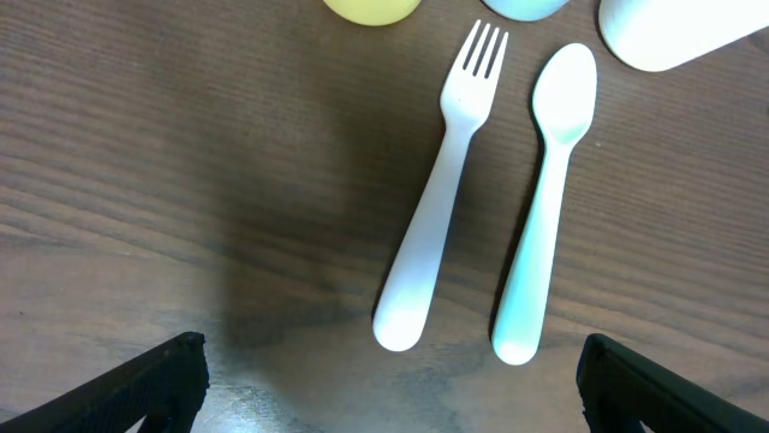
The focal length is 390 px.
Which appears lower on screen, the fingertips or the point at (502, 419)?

The point at (502, 419).

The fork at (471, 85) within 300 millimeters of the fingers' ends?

Yes.

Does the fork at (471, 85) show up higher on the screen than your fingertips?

Yes.

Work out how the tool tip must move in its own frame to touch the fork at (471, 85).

Right: 42 millimeters, up: 46 millimeters and forward: 131 millimeters.

